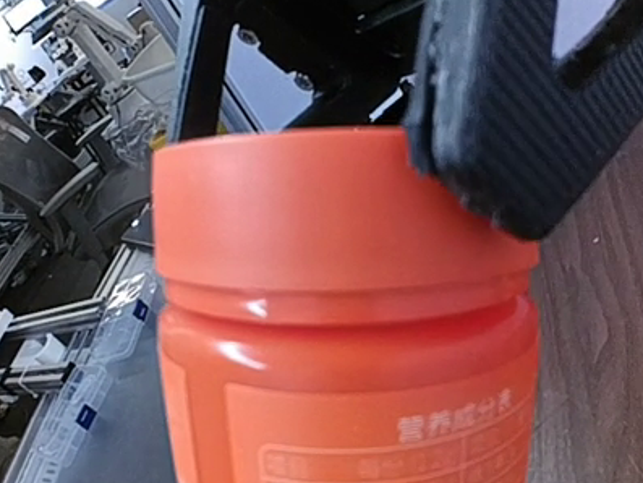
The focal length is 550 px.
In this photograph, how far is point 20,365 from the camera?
728 millimetres

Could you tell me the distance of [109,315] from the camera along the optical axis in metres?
0.688

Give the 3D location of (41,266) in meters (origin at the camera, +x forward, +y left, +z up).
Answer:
(2.640, 1.475, -0.134)

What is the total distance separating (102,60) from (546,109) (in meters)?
1.309

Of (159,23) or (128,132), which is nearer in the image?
(159,23)

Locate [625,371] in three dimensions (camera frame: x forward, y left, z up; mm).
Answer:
(324, -204, -89)

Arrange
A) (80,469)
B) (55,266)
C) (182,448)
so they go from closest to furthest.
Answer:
1. (182,448)
2. (80,469)
3. (55,266)

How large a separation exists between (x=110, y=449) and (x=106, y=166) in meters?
1.804

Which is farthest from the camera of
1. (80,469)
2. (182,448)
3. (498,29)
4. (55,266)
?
(55,266)

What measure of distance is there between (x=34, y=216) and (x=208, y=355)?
211.6 centimetres

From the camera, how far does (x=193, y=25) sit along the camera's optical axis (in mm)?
113

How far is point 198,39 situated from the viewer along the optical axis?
0.113 m

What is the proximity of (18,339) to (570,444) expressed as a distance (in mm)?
821

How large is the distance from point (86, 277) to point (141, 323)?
5.657 feet

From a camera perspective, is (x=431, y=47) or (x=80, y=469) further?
(x=80, y=469)

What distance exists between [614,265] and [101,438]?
53.7 centimetres

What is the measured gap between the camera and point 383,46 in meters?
0.143

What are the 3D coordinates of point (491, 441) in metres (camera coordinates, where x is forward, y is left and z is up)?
(0.063, -0.021, -0.025)

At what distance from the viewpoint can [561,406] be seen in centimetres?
33.4

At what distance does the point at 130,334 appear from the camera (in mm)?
655

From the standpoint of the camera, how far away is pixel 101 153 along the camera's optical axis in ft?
6.939

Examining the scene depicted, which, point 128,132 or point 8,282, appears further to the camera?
point 8,282

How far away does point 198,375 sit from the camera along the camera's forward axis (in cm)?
6.4
